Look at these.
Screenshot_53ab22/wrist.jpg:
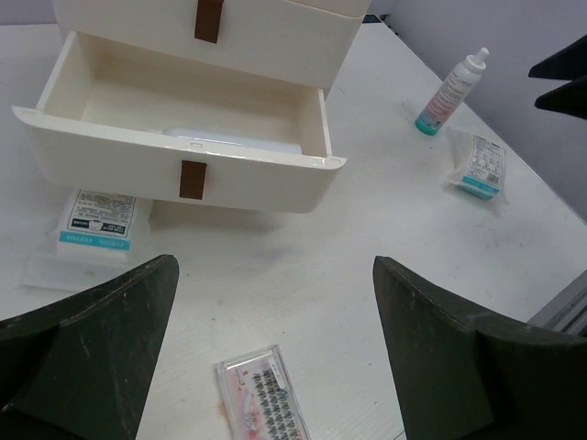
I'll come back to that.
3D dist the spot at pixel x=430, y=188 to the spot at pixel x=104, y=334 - 56.1 centimeters
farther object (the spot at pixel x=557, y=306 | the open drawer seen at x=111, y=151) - the spot at pixel x=557, y=306
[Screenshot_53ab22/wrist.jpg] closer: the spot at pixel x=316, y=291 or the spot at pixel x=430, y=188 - the spot at pixel x=316, y=291
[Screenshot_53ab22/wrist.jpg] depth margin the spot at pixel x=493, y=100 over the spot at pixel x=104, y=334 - 66.6 centimeters
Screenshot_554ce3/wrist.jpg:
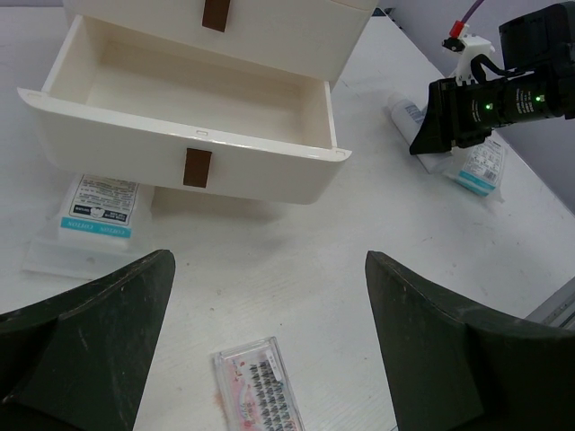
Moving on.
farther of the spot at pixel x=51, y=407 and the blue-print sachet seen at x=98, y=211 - the blue-print sachet seen at x=98, y=211
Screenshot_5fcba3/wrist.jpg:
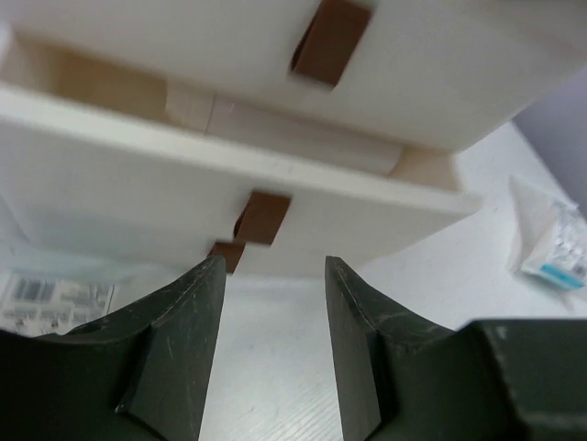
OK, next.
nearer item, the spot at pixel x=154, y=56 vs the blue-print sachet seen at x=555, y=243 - the spot at pixel x=154, y=56
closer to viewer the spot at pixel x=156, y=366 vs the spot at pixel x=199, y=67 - the spot at pixel x=156, y=366
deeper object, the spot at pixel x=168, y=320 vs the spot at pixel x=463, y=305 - the spot at pixel x=463, y=305
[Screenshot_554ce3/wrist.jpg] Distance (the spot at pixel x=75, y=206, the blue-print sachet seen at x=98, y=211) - 2.0 centimeters
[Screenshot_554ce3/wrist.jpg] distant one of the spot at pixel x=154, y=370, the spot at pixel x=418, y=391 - the spot at pixel x=154, y=370
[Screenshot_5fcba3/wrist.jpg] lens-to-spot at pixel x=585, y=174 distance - 59.5 centimeters
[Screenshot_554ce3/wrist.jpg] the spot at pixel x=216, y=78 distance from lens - 40.4 centimeters
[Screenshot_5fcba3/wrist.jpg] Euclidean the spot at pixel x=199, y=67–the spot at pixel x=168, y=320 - 10.7 centimeters
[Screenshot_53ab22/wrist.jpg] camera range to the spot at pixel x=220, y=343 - 36.0 centimeters
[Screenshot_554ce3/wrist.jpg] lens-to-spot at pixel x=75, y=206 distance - 33.0 centimeters
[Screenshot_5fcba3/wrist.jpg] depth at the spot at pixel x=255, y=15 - 12.7 centimeters
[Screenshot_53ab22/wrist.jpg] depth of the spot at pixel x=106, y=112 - 36.3 centimeters
